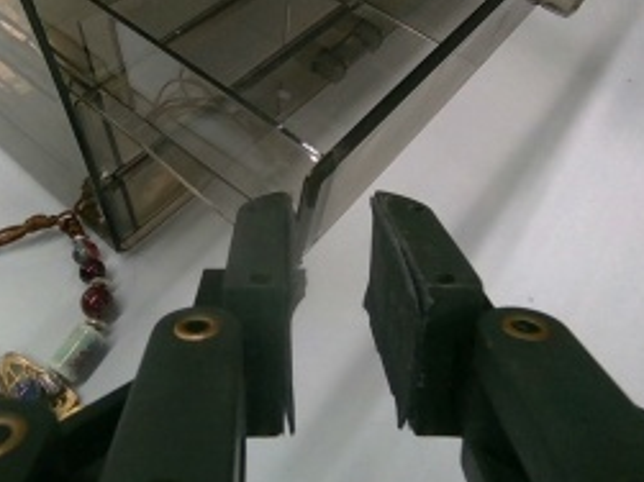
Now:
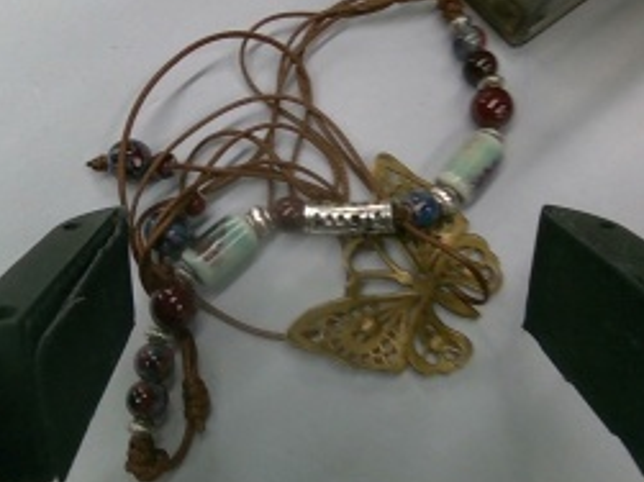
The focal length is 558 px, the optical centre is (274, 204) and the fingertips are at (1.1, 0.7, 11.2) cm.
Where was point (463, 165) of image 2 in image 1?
[65, 352]
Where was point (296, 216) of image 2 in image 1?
out of view
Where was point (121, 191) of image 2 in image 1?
out of view
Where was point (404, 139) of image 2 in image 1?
[34, 338]
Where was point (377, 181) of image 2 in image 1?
[2, 376]
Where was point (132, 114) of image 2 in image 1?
out of view
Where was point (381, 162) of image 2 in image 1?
[7, 360]
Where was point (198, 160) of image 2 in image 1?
out of view
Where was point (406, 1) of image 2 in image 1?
[37, 230]
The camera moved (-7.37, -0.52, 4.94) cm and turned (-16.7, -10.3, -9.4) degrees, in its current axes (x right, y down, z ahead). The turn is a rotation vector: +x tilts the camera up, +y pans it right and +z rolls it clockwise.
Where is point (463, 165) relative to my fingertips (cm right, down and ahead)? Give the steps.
In image 1: (65, 352)
Lens distortion: small
Without the rotation = (65, 352) rotated by (16.7, 10.3, 9.4) degrees = (170, 158)
Shift in x = 170 − 463 = -293 px
Pixels from centre = 170 − 274 = -104 px
Depth = (focal length × move right − pixels from centre × move ahead) / shift = (558 × (-7.37) − (-104) × 4.94) / (-293) = (-4112.46 − (-513.76)) / (-293) = -3598.7 / (-293) = 12.3 cm
Right of the camera = (x − centre x) × depth / focal length = (463 − 274) × 12.3 / 558 = 4.2 cm
Down from the camera = (y − centre y) × depth / focal length = (165 − 204) × 12.3 / 558 = -0.9 cm
Offset = (right, down, depth) − fingertips = (4.2, -0.9, 12.3) − (1.1, 0.7, 11.2) = (3.1, -1.6, 1.1) cm
Would closing now pinch that exact spot? no
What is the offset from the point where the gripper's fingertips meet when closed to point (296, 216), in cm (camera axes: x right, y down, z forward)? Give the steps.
In image 1: out of view, so can't triangulate
Estimated depth ≈ 11.9 cm
Right of the camera = (x − centre x) × depth / focal length = (296 − 274) × 11.9 / 558 = 0.5 cm
Down from the camera = (y − centre y) × depth / focal length = (216 − 204) × 11.9 / 558 = 0.3 cm
Offset = (right, down, depth) − fingertips = (0.5, 0.3, 11.9) − (1.1, 0.7, 11.2) = (-0.6, -0.4, 0.7) cm
Would closing now pinch that exact spot? maybe
